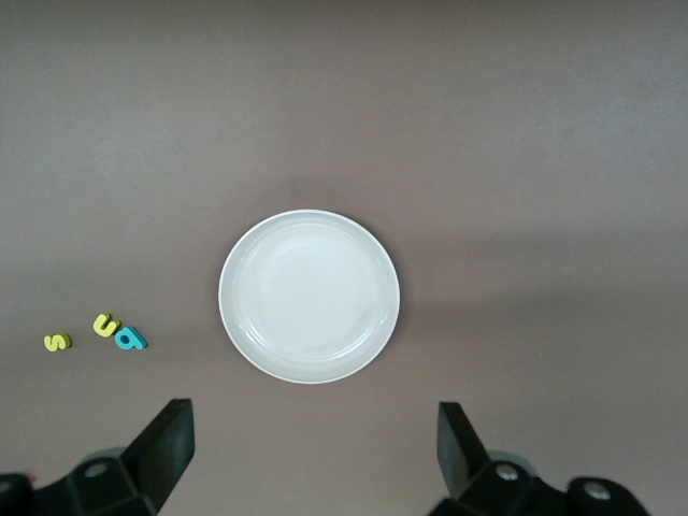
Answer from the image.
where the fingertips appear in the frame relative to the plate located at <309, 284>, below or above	Below
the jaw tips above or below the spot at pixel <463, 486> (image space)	Above
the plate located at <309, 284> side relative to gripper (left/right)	Left
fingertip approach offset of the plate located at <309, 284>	12 in
